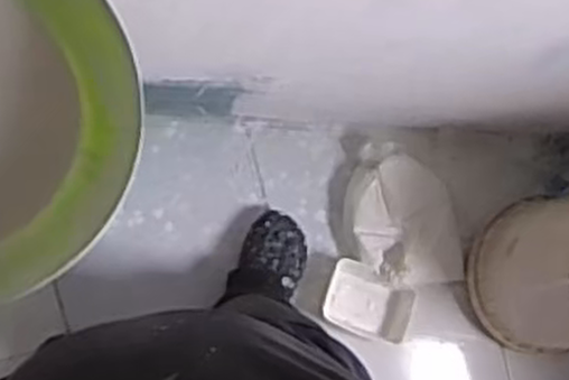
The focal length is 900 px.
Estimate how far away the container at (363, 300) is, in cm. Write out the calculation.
Opposite edges: (327, 286), (410, 319)
Actual span ≈ 17.4 cm
Span in the image = √((410 − 327)² + (319 − 286)²) = 89 px
Distance from the camera = focal length × actual span / span in the image = 900 × 17.4 / 89 = 176.0 cm
